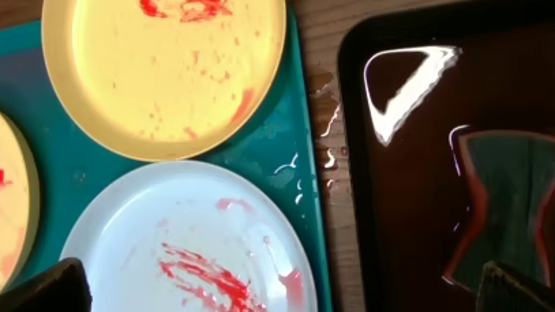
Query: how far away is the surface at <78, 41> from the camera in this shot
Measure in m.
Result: About 0.324 meters from the camera.
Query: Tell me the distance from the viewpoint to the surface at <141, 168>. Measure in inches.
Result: Looks like 11.9 inches.
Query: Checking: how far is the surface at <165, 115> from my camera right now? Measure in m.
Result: Depth: 0.317 meters.
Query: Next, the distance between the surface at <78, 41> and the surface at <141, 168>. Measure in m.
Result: About 0.111 meters.
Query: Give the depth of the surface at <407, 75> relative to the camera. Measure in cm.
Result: 27.5 centimeters, roughly.
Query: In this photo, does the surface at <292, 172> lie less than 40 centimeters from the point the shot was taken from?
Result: Yep
